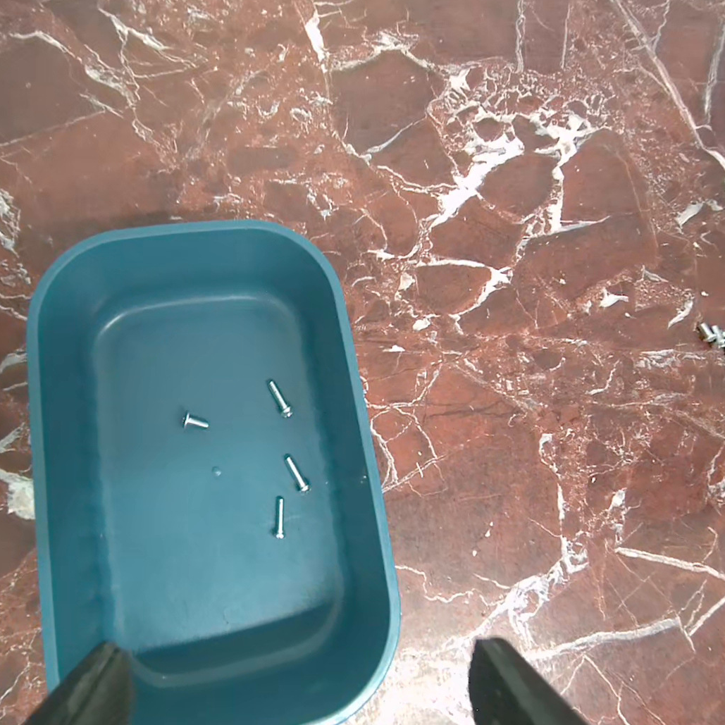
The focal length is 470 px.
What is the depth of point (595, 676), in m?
0.30
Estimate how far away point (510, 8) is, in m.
0.41
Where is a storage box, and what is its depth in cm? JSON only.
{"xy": [195, 577], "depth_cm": 28.1}
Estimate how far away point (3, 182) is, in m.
0.32
